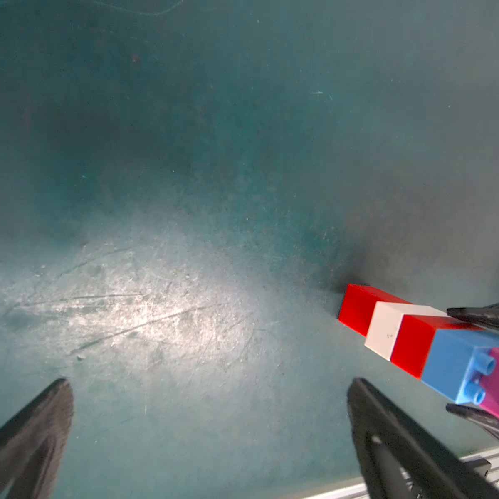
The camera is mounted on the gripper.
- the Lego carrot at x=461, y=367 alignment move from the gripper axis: Right 13.7 cm / down 3.7 cm
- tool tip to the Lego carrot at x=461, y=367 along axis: 4.4 cm
